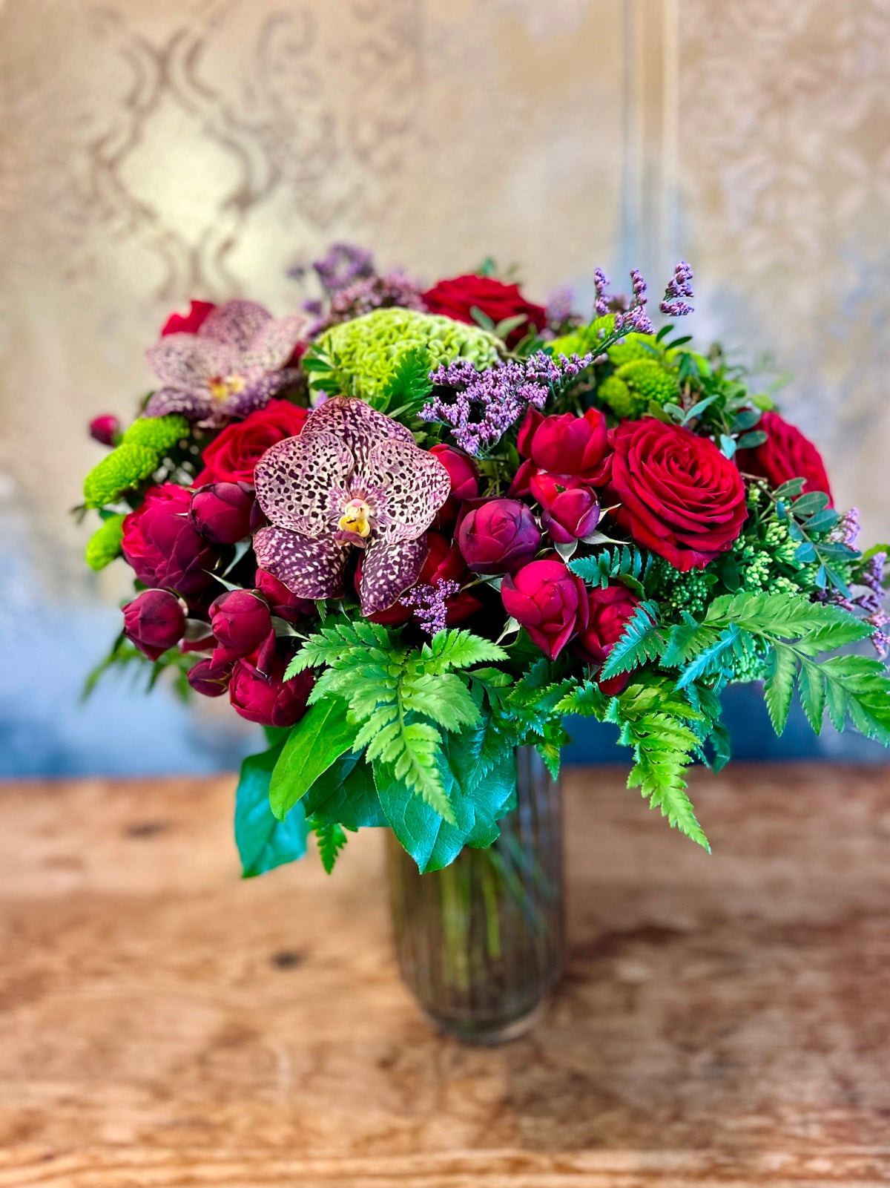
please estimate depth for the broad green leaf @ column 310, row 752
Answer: About 57.2 centimetres
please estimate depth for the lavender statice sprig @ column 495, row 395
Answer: About 55.6 centimetres
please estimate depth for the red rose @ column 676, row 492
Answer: About 54.2 centimetres
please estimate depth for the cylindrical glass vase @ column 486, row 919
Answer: About 78.2 centimetres
